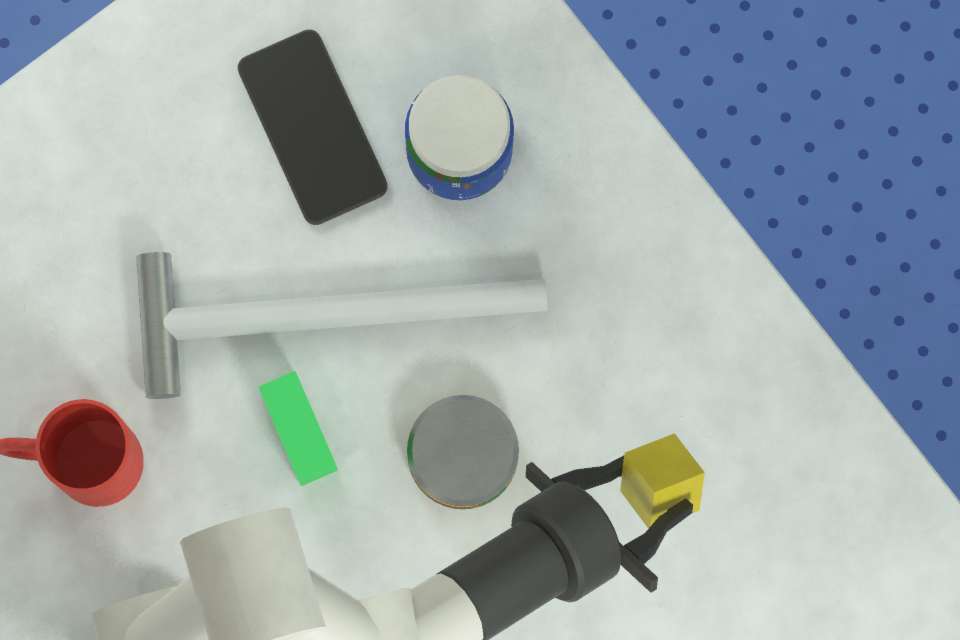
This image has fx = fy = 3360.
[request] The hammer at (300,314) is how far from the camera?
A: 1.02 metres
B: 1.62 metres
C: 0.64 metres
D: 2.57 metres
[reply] D
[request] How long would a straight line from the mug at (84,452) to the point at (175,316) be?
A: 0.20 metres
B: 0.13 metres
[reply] B
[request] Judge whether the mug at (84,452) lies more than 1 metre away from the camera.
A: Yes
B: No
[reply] A
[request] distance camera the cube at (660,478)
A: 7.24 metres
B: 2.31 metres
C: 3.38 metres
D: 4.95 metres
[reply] B
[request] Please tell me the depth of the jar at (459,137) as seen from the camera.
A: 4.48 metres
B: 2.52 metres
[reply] B
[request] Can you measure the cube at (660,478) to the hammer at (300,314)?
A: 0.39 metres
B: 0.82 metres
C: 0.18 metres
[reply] A
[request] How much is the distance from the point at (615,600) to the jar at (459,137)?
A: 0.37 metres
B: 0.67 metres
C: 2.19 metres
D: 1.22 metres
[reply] A
